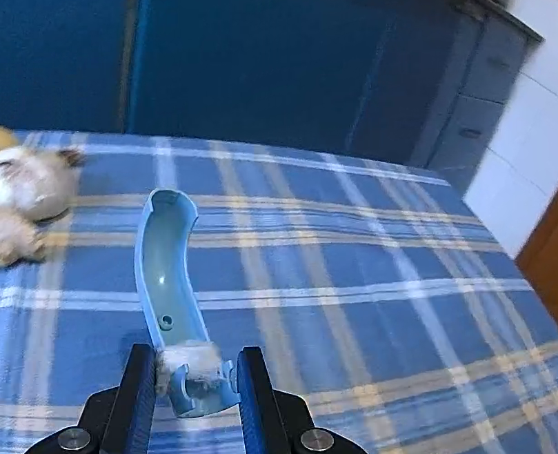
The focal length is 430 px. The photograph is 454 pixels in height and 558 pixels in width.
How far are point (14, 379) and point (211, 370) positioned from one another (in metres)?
0.100

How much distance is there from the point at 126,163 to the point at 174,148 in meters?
0.047

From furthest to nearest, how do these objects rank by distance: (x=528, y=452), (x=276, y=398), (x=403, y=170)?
(x=403, y=170) > (x=528, y=452) > (x=276, y=398)

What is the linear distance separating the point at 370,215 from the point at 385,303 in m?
0.096

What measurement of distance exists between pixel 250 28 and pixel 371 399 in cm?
52.7

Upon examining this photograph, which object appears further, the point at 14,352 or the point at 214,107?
the point at 214,107

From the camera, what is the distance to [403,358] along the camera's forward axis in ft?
0.731

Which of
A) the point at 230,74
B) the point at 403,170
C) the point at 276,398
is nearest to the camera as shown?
the point at 276,398

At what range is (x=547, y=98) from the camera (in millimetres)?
1139

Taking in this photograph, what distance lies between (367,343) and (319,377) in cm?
4.0

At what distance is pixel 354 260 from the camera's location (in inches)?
11.01

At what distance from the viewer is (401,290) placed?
10.54 inches

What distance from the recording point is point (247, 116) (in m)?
0.668

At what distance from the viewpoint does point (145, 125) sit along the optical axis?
0.564 metres

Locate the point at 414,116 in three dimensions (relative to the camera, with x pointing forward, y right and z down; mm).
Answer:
(962, 331, -260)

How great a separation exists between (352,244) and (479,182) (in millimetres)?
1317

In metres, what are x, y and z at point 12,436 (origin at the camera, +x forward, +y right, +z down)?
(0.128, -0.101, 0.083)

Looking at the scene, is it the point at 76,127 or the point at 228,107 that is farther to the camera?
the point at 228,107

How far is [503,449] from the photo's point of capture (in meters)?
0.188

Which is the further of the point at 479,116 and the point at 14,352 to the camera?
the point at 479,116

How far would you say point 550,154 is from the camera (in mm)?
1176

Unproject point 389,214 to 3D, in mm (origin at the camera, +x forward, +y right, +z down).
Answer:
(344, 92, -10)

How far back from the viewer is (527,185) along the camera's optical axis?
1.265 metres
